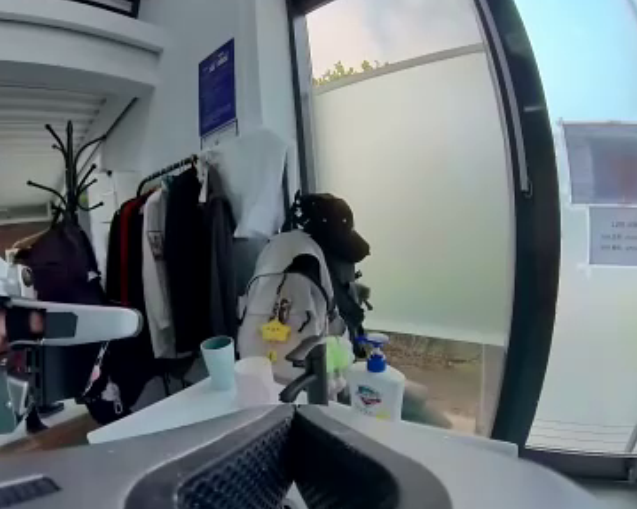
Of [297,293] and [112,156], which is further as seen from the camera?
[112,156]

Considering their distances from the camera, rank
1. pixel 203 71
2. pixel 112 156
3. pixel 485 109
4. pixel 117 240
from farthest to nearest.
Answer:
1. pixel 112 156
2. pixel 203 71
3. pixel 117 240
4. pixel 485 109

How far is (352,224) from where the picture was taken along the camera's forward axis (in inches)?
34.13

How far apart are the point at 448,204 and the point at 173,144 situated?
5.147 feet

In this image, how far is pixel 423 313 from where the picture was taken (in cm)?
115.0

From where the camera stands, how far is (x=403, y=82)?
43.53 inches

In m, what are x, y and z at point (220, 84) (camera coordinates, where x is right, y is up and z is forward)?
(-0.481, 0.876, 1.200)

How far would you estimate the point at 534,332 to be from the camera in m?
0.843

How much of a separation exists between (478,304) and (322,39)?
5.132ft

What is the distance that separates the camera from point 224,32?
3.808 feet

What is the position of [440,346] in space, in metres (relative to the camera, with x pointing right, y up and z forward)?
(0.564, -0.412, 1.124)

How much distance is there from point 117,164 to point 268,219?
2.181 m

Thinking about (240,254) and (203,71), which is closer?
(240,254)

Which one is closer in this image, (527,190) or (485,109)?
(527,190)

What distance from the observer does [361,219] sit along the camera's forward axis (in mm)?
1286

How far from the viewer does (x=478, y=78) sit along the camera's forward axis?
3.065ft

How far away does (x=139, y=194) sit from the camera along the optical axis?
135.6 centimetres

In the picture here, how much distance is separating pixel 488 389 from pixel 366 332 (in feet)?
2.113

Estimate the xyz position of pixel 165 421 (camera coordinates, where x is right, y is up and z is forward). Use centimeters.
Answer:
(-32.5, -35.4, 45.5)

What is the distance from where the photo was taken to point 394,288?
47.95 inches

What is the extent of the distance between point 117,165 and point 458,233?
2.740 meters

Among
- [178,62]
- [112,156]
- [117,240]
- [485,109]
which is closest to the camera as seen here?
[485,109]

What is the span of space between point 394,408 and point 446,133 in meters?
1.085
